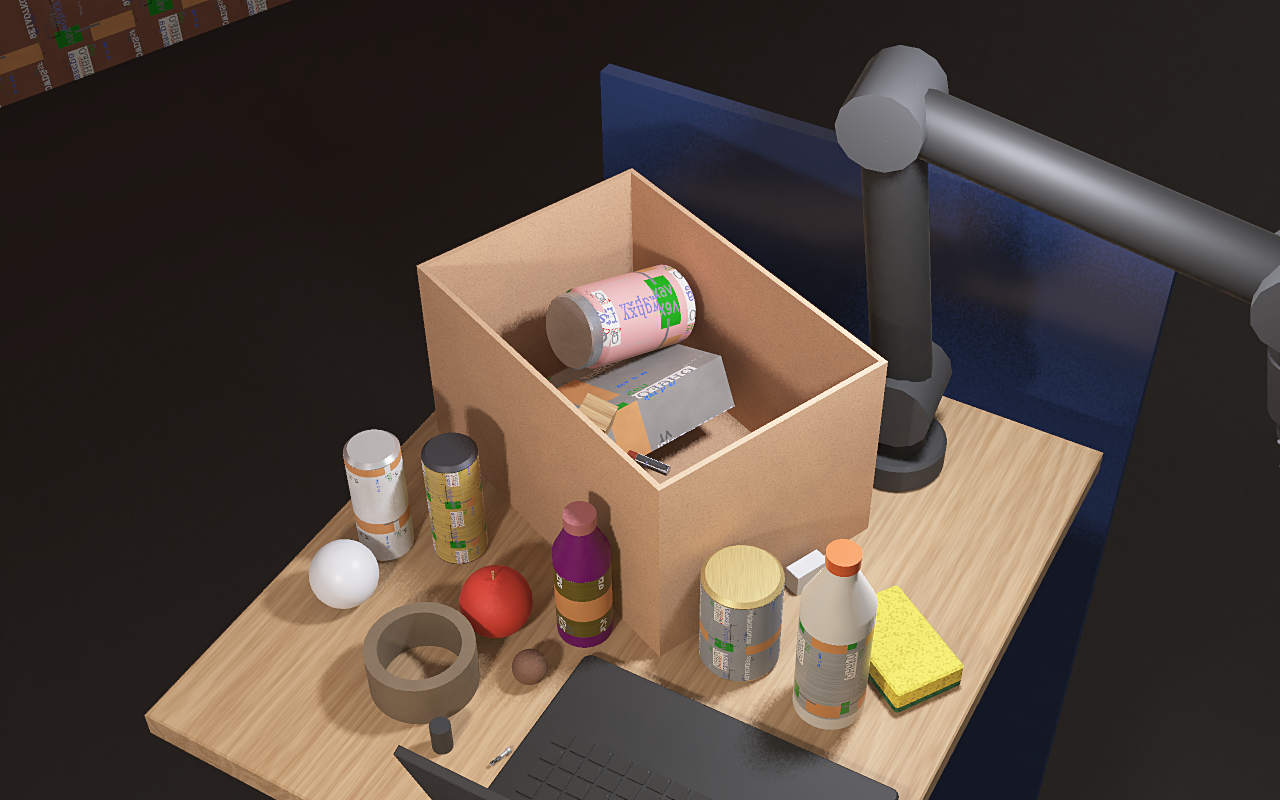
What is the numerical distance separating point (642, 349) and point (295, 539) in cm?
135.0

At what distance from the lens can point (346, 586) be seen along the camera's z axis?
1.54 metres

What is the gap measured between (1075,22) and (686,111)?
249.2 centimetres

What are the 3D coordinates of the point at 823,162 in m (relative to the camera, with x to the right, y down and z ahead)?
(0.197, -0.255, 1.795)

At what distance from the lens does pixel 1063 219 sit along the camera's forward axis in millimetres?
1405

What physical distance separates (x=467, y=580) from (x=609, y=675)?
158 mm

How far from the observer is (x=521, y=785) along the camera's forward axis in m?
1.42

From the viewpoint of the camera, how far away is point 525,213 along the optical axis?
351.6 centimetres

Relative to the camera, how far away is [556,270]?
1728 mm

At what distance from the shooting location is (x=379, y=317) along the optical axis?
3.27 metres

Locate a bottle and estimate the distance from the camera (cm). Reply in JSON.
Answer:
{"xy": [834, 640], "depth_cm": 139.1}

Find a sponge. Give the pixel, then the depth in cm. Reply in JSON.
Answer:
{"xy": [909, 654], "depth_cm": 150.1}

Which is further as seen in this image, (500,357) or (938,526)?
(938,526)

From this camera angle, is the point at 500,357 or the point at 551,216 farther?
the point at 551,216

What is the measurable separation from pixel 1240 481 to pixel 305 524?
1626 mm

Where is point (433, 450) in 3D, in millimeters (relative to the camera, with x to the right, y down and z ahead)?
(-191, 47, 1546)

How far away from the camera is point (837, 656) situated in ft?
4.61

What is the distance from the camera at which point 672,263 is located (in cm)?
172.8

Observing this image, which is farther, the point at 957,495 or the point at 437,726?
the point at 957,495
